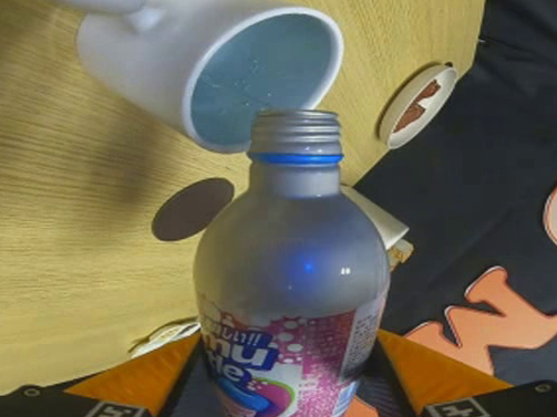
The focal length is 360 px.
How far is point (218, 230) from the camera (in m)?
0.108
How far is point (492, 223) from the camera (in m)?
0.640
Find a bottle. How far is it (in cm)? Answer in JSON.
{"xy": [290, 258], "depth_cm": 9.7}
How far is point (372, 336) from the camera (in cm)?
11.6
